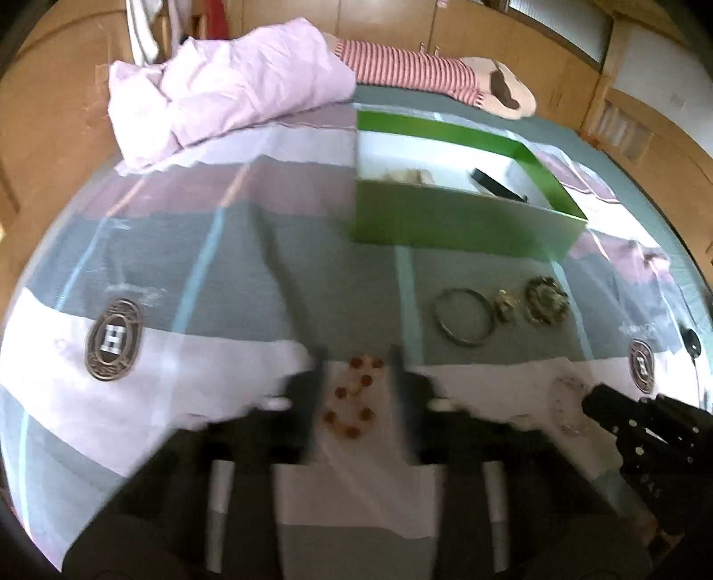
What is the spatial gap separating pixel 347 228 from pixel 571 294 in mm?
276

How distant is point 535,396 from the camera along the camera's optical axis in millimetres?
180

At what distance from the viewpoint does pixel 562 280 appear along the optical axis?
0.265 meters

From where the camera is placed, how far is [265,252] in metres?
0.246

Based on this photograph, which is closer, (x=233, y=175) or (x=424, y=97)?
(x=233, y=175)

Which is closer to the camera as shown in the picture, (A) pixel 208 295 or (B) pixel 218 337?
(B) pixel 218 337

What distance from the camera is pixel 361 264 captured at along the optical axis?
0.249m

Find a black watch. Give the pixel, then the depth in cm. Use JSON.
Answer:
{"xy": [495, 183], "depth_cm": 33.7}

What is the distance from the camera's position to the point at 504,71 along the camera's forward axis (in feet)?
2.225

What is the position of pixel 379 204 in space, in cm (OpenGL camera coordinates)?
(1.9, 6.7, -22.8)

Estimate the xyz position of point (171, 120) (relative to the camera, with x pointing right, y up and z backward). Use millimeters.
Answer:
(-306, 268, -314)

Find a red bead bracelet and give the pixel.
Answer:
(352, 399)

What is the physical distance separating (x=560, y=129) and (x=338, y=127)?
1.233 metres

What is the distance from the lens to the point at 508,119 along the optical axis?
720 mm

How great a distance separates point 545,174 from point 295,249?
0.349 meters

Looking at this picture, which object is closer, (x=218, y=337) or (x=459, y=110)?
(x=218, y=337)

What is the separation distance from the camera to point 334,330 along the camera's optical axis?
0.207 metres

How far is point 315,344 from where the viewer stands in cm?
19.8

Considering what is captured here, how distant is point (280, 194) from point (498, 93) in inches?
34.95

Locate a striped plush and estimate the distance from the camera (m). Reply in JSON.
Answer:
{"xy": [401, 67], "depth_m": 0.699}

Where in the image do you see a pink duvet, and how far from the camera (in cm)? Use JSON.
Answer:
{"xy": [232, 98], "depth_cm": 36.9}
